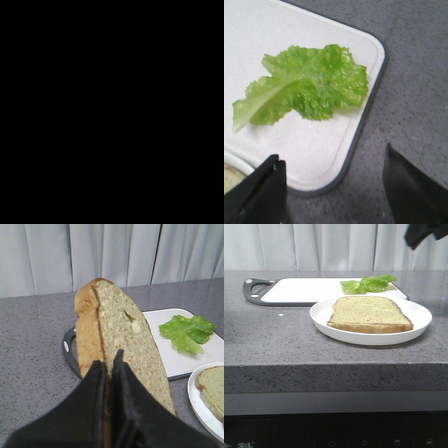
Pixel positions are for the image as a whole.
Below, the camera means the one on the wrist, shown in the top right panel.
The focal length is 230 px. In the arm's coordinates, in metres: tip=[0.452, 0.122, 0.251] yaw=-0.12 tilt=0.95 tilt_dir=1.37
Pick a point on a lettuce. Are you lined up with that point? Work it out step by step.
Lettuce: pixel (305, 89)
Spot straight below the gripper: (321, 212)
Gap right in the image ≈ -0.022 m
Gap up in the image ≈ 0.128 m
Image right, in the arm's axes = (cos(yaw), sin(yaw)) = (cos(-0.12), sin(-0.12)) = (0.993, -0.120)
Image up, in the arm's axes = (-sin(yaw), cos(yaw)) = (0.120, 0.993)
Move = gap right × image right + gap up × image up = -0.022 × (0.993, -0.120) + 0.128 × (0.120, 0.993) = (-0.006, 0.130) m
Goal = tip + move = (0.452, 0.122) + (-0.006, 0.130) = (0.446, 0.252) m
Length of the move = √((-0.006)² + 0.130²) = 0.130 m
Lined up (within 0.02 m)? 0.130 ≥ 0.02, so no
